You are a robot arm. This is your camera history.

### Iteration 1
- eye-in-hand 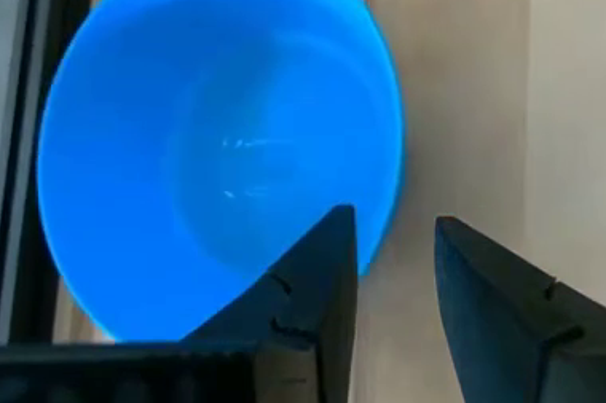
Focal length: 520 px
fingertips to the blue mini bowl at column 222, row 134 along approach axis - 3.4 inches
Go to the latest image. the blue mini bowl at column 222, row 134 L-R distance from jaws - left 2.3 inches

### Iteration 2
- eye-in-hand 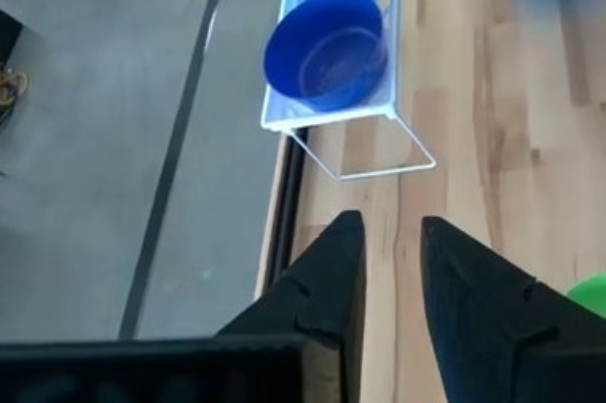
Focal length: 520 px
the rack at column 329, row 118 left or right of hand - left

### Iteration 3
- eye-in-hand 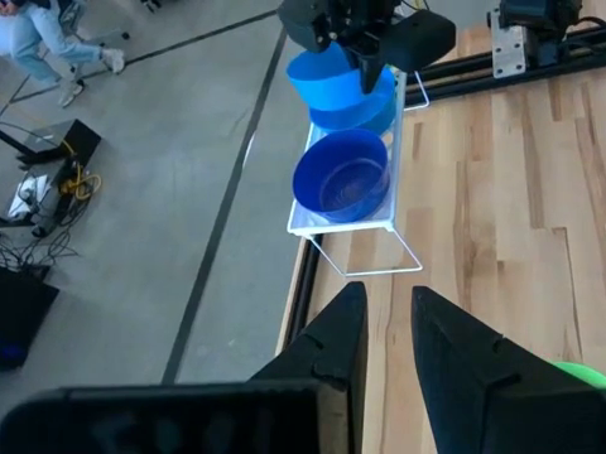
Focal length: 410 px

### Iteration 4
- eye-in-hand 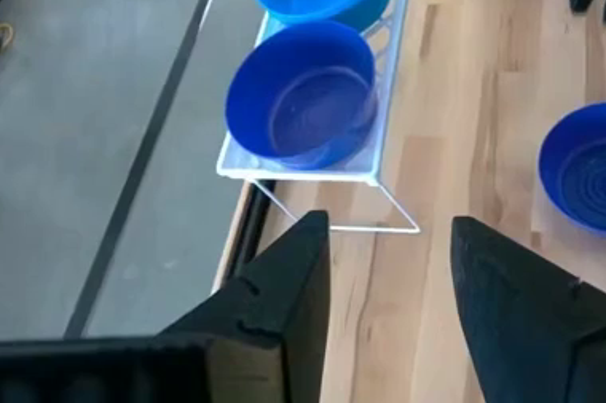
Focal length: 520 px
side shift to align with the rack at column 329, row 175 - left 1.0 inches

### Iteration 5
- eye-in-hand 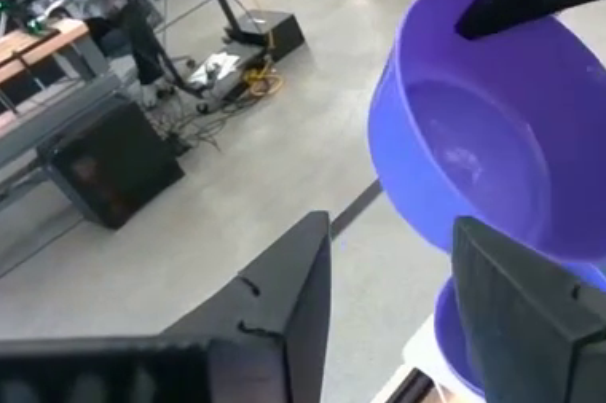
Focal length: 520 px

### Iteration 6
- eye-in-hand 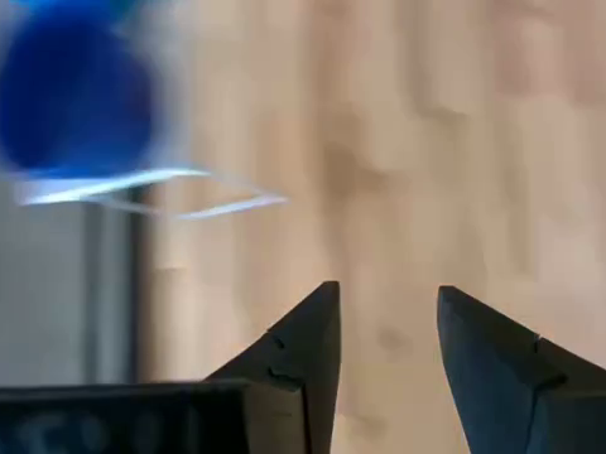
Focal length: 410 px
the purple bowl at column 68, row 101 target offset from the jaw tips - left 8.9 inches, up 1.7 inches, forward 8.8 inches
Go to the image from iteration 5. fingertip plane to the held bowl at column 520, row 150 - 5.1 inches
